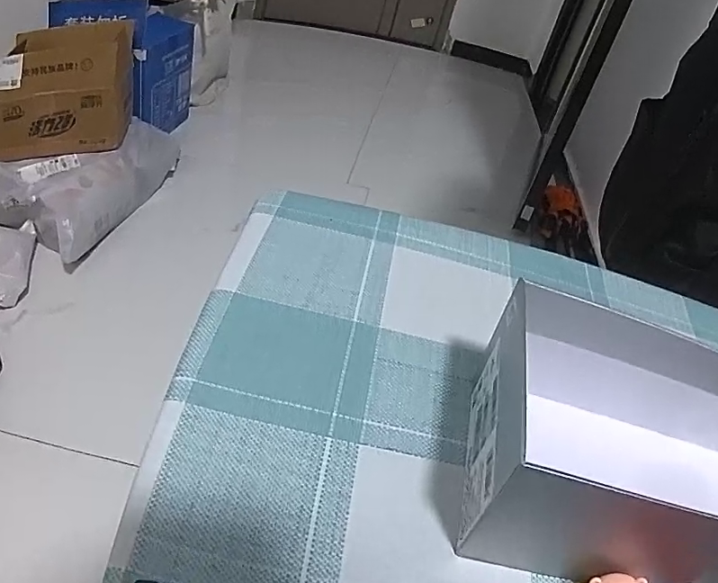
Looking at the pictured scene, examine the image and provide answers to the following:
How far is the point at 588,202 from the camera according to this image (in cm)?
118.2

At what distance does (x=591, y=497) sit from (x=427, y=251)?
0.203 meters

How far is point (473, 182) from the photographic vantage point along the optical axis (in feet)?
4.479

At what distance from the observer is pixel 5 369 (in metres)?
0.710

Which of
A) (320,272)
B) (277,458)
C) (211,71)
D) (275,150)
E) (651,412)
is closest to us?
(277,458)

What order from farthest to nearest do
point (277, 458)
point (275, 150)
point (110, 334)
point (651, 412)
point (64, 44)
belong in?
point (275, 150) > point (64, 44) > point (110, 334) > point (651, 412) > point (277, 458)

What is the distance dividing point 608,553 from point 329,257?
0.679 feet

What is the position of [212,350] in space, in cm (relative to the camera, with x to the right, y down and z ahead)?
(-6.4, 2.4, 23.8)

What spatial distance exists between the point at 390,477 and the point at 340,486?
0.069 ft

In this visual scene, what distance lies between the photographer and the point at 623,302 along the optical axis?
0.340 metres

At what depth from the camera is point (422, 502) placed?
200mm

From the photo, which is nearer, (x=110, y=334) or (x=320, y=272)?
(x=320, y=272)

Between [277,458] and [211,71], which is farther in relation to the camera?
[211,71]

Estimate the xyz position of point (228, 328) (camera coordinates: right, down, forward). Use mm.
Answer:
(-60, 15, 251)

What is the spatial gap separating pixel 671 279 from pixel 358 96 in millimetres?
1337

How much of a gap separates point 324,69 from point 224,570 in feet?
6.186

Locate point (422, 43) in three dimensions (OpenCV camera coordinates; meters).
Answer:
(0.250, -1.132, 2.313)

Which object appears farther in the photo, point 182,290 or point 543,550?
point 182,290

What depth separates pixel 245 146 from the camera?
1299mm

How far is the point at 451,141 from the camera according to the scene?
1.535 metres

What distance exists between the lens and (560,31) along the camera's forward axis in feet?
6.297

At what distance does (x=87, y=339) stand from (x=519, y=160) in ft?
4.059

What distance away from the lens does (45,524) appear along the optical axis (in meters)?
0.557
